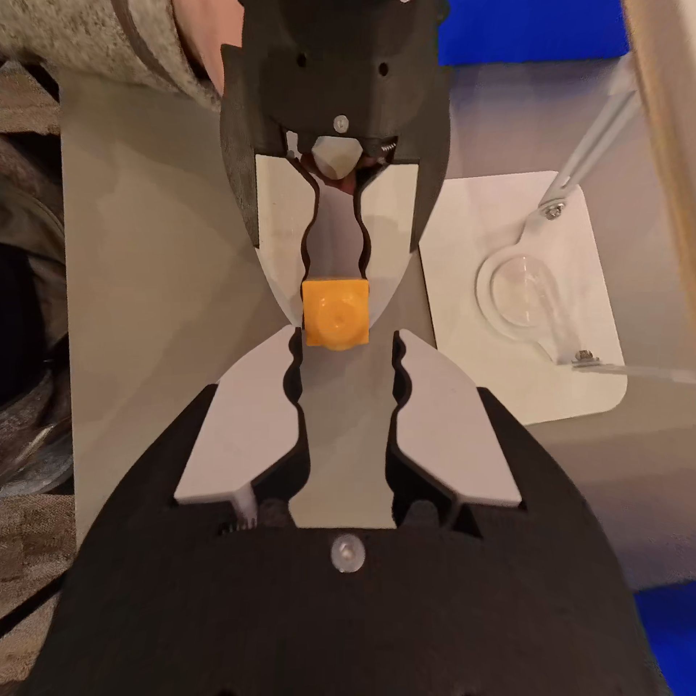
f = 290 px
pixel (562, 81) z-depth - 29.5 centimetres.
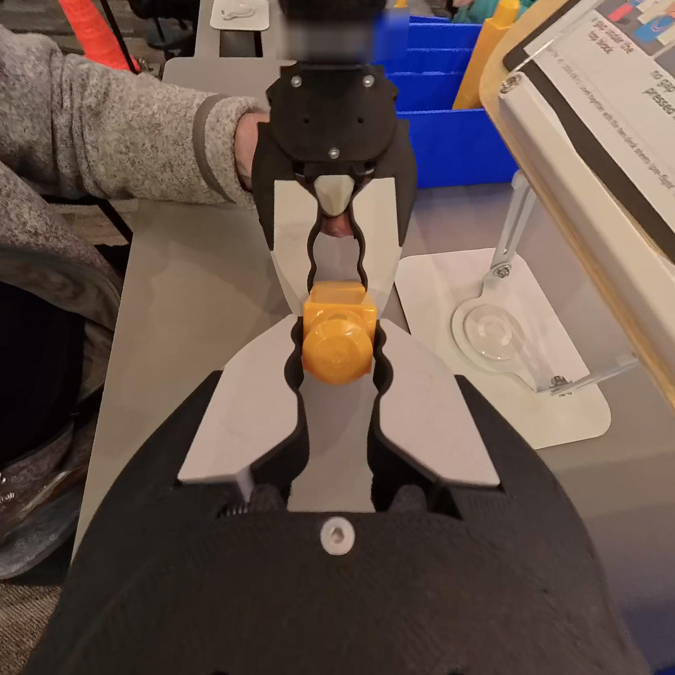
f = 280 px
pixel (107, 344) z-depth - 32.2 centimetres.
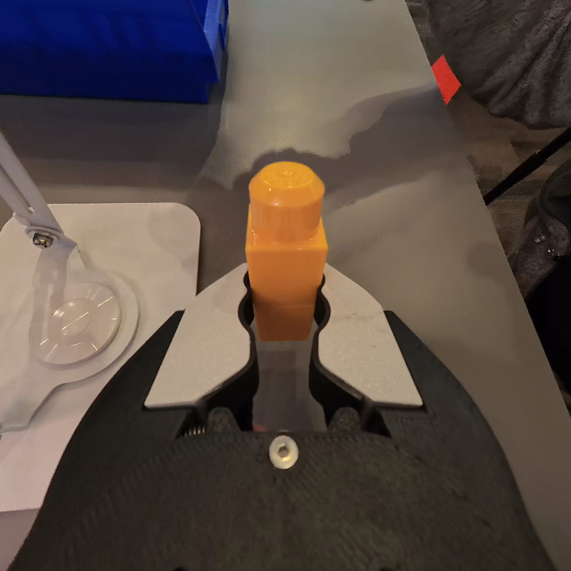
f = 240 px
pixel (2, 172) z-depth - 13.5 centimetres.
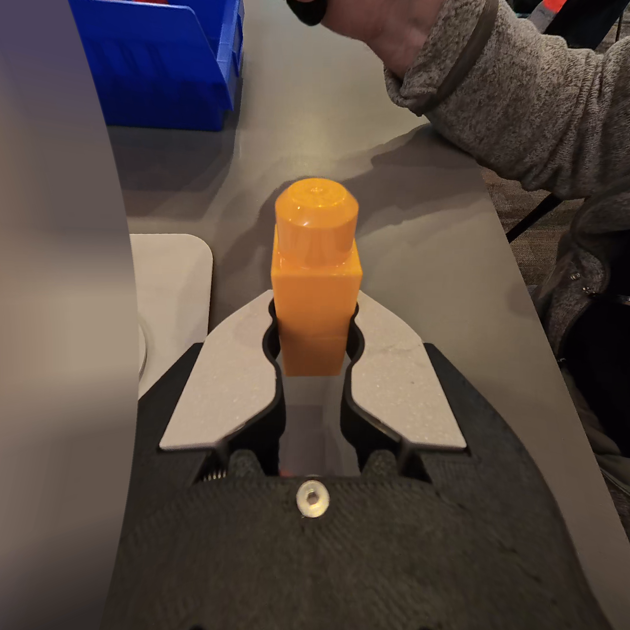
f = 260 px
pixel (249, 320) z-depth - 10.3 centimetres.
